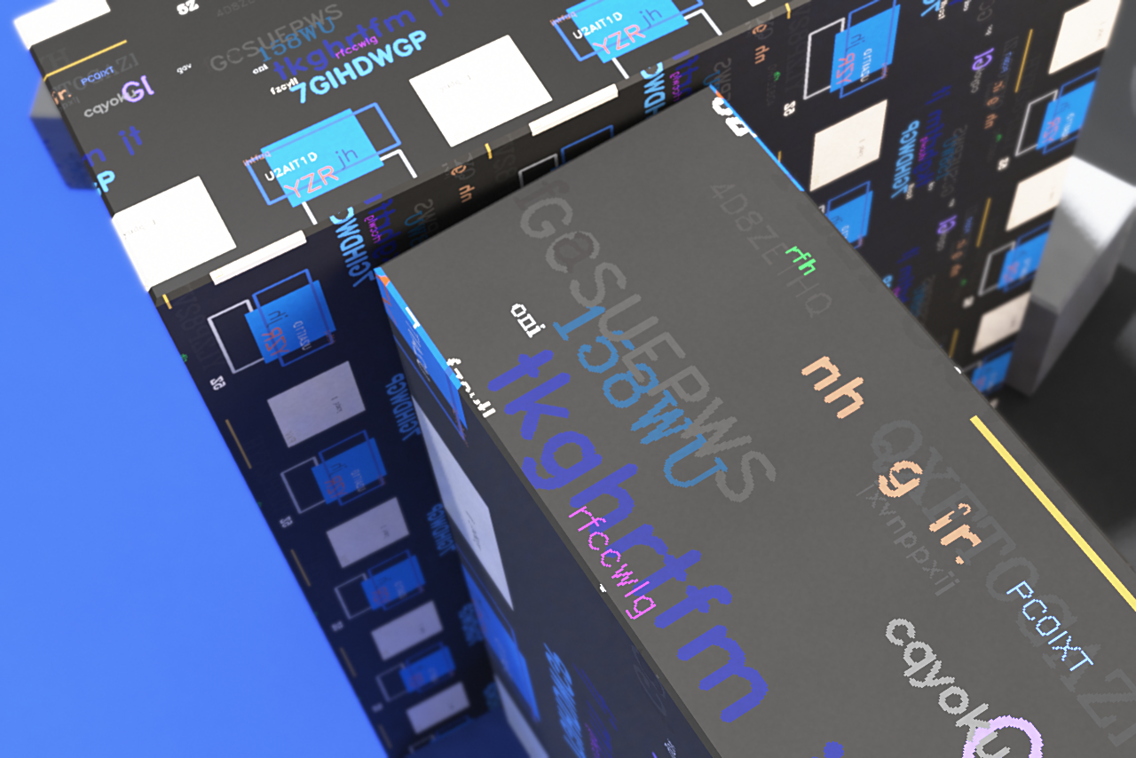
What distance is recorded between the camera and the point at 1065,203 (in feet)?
1.46

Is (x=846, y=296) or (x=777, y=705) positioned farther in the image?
(x=846, y=296)

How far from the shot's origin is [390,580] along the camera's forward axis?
1.145 feet

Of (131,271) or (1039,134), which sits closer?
(1039,134)

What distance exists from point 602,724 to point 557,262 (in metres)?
0.08

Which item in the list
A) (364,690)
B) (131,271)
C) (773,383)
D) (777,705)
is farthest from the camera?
(131,271)

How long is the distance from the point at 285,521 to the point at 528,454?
86 millimetres

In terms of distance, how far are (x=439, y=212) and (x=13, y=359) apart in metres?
0.27

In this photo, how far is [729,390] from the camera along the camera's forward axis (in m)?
0.24

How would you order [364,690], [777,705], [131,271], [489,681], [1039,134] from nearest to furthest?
1. [777,705]
2. [1039,134]
3. [364,690]
4. [489,681]
5. [131,271]

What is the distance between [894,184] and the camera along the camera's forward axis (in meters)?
0.32

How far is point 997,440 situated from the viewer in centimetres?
23.3

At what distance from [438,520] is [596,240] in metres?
0.10

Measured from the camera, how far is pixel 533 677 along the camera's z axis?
1.111ft

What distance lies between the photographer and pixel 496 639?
362 millimetres

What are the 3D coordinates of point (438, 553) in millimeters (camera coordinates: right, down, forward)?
(-26, 35, 350)

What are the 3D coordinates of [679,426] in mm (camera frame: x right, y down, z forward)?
(15, 6, 237)

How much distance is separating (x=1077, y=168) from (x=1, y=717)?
1.007 ft

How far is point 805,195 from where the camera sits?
0.835ft

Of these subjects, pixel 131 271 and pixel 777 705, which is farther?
pixel 131 271

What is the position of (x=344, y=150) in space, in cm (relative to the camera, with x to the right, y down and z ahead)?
(-3.2, -3.3, 25.4)

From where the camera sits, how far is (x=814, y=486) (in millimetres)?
232

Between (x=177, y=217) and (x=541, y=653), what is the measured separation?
0.11 m
